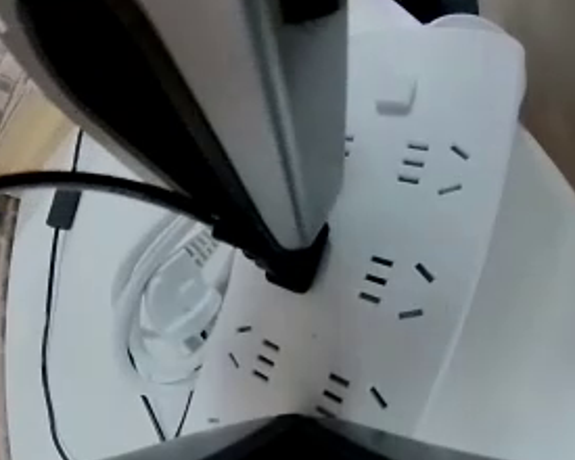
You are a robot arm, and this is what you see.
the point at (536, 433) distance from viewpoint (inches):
3
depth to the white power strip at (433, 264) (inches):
3
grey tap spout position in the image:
No grey tap spout in view
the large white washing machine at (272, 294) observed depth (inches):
Large white washing machine not visible
